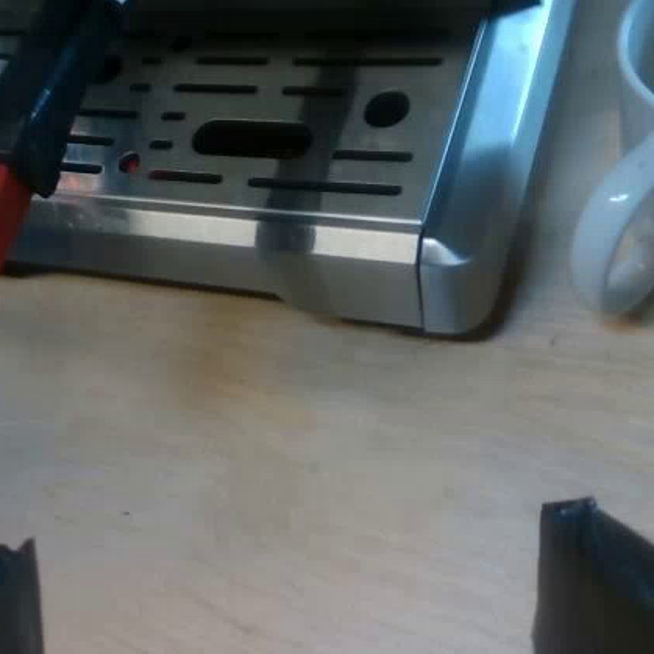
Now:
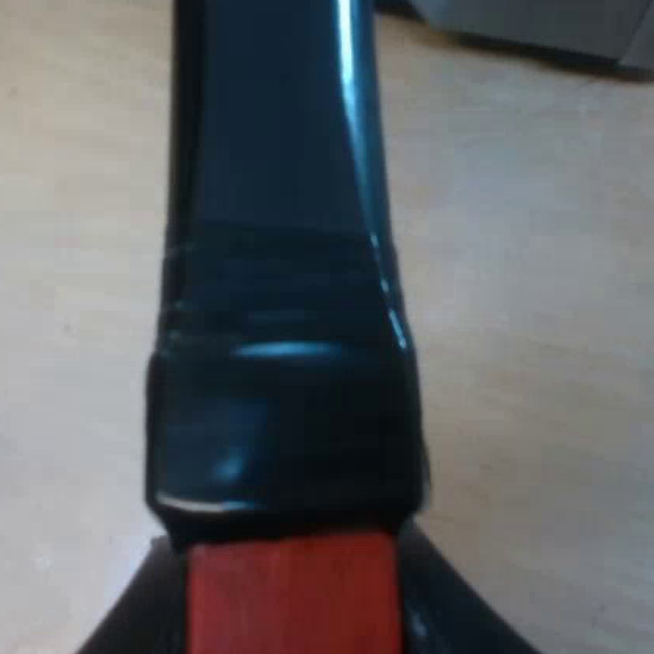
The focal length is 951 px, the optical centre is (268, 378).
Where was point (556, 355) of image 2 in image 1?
[368, 536]
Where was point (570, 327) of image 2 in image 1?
[381, 515]
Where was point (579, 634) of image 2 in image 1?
out of view
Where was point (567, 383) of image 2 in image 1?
[373, 558]
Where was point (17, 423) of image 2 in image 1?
hidden
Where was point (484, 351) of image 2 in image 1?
[316, 532]
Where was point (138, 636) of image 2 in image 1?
on the gripper
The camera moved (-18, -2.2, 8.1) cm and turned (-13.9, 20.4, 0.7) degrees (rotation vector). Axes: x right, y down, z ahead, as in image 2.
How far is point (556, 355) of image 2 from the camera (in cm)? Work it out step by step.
Same point in image 1: (368, 536)
Lens distortion: small
Corrected for the turn = (368, 536) rotated by (13.9, -20.4, -0.7) degrees = (23, 303)
Parallax in x = 23 - 556 = -533 px
Pixels from centre = 23 - 268 = -245 px
Depth = (focal length * move right - pixels from centre * move ahead) / parallax = (951 * (-18) - (-245) * 8.1) / (-533) = (-17118 - (-1984.5)) / (-533) = -15133.5 / (-533) = 28.4 cm
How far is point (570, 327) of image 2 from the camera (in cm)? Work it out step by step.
Same point in image 1: (381, 515)
Lens distortion: small
Corrected for the turn = (381, 515) rotated by (13.9, -20.4, -0.7) degrees = (36, 282)
Parallax in x = 36 - 570 = -534 px
Pixels from centre = 36 - 268 = -232 px
Depth = (focal length * move right - pixels from centre * move ahead) / parallax = (951 * (-18) - (-232) * 8.1) / (-534) = (-17118 - (-1879.2)) / (-534) = -15238.8 / (-534) = 28.5 cm
